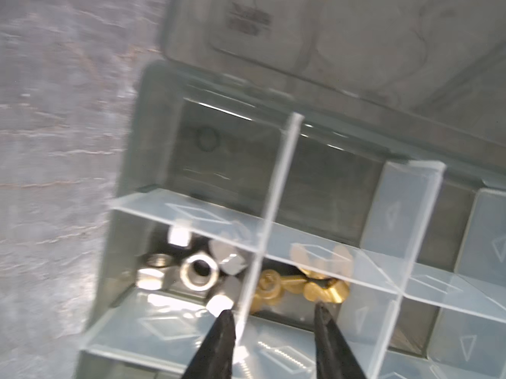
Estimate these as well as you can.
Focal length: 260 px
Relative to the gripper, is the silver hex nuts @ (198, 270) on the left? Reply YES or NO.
YES

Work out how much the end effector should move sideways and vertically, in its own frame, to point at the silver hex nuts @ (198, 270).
left 5.2 cm, down 4.2 cm

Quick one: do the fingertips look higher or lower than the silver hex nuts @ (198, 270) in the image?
lower

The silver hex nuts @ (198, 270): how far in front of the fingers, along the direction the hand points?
6.9 cm

